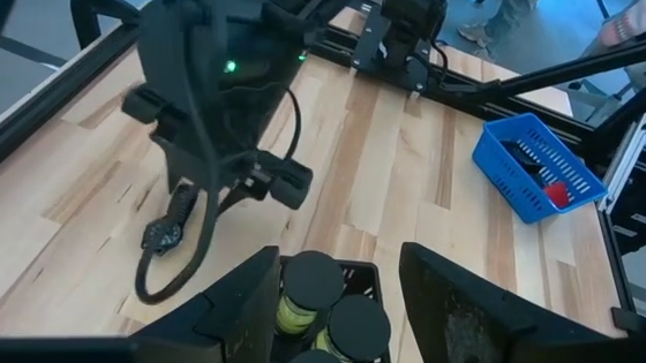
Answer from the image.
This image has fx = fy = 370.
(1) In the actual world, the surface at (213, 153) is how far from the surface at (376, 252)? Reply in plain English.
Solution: The distance separating the surface at (213, 153) and the surface at (376, 252) is roughly 23.0cm.
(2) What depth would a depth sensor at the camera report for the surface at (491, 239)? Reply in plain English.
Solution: Looking through the camera, the surface at (491, 239) is about 47.8cm away.
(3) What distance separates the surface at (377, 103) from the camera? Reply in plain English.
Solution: The distance between the lens and the surface at (377, 103) is 58.6cm.
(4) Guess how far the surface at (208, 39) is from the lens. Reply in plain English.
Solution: The surface at (208, 39) is at a depth of 21.4cm.
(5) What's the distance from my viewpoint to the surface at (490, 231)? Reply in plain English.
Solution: The surface at (490, 231) is at a depth of 48.8cm.
